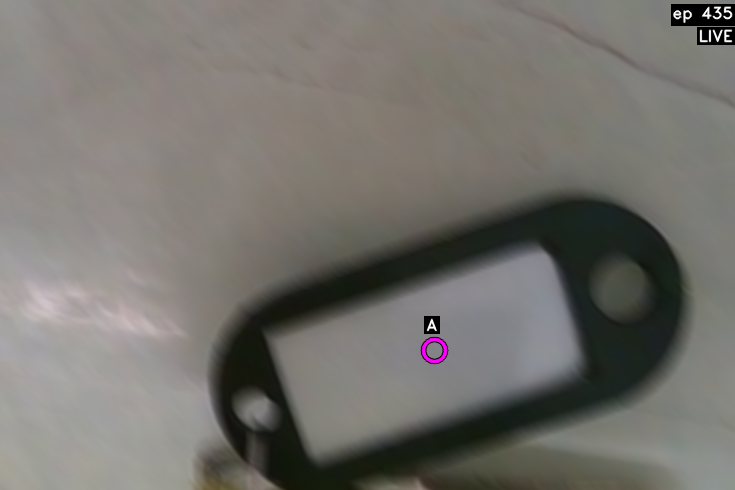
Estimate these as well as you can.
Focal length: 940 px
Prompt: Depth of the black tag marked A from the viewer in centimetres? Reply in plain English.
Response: The camera is separated from the black tag marked A by 10.4 centimetres.

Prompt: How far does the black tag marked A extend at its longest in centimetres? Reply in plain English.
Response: A ruler laid along the black tag marked A would read about 5.2 centimetres.

